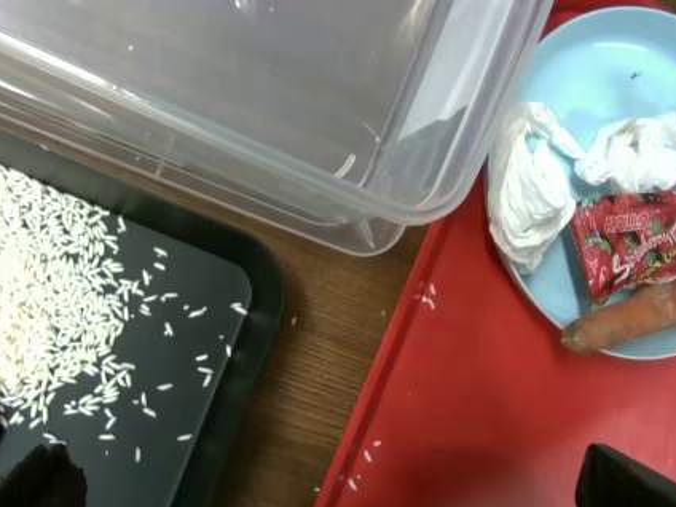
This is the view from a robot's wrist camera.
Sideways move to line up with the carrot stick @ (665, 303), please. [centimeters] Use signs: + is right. 16.5
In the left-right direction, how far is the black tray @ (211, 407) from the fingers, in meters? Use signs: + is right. -0.055
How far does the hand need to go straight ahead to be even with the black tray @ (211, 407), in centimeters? 12.0
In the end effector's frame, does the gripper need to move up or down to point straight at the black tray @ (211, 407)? down
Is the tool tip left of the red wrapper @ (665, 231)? yes
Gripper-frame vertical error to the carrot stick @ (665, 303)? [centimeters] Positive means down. 4.6
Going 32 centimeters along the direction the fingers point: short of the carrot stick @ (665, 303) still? no
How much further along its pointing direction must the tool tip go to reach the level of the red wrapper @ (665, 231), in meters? 0.178
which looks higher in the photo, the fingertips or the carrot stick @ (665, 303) the carrot stick @ (665, 303)
